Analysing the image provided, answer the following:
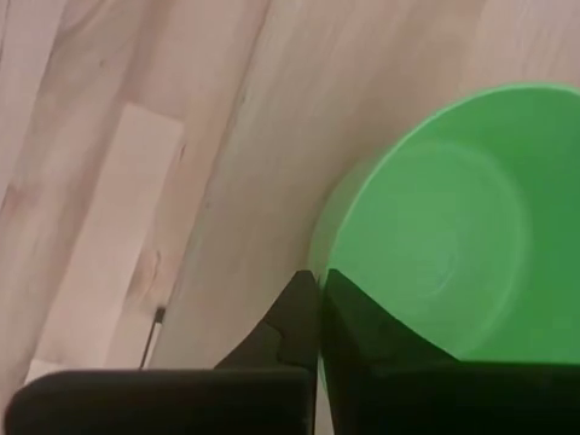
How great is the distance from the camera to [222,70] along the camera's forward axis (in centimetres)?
27.3

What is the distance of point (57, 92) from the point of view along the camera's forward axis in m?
0.248

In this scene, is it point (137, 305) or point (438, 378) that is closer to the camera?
point (438, 378)

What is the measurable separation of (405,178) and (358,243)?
1.17 inches

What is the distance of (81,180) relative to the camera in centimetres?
25.8

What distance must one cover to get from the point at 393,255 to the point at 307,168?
0.152 feet

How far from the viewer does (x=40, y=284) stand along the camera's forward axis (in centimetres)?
25.9

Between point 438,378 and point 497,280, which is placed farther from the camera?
point 497,280

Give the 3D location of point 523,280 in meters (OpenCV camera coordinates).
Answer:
(0.094, 0.025, 0.159)

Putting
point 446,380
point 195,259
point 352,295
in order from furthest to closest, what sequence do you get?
point 195,259
point 352,295
point 446,380

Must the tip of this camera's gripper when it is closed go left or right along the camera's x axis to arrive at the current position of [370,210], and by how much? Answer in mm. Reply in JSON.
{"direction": "right", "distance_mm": 22}

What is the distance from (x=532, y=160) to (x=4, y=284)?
0.307m

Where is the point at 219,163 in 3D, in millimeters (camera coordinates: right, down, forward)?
(-26, -19, 141)

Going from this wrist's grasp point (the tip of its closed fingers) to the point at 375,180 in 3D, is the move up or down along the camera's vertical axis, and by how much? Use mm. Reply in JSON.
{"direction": "up", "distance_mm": 32}

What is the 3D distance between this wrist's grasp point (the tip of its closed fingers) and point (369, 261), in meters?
0.044

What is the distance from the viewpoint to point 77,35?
247 mm

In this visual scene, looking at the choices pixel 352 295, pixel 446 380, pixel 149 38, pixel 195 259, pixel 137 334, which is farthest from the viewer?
pixel 137 334

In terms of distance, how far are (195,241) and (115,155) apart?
0.507ft

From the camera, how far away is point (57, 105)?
0.816 ft

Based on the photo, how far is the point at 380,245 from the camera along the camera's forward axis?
0.484 feet

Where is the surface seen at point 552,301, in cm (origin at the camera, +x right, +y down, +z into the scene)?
(10.1, 3.2, 15.2)

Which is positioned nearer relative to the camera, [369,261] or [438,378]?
[438,378]

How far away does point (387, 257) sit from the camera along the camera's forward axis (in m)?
0.149

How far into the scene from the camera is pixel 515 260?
0.160m

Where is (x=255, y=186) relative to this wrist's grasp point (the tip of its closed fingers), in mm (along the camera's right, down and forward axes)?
(-20, -30, 32)

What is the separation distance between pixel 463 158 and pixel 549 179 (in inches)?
1.19

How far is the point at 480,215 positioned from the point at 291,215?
0.075 m
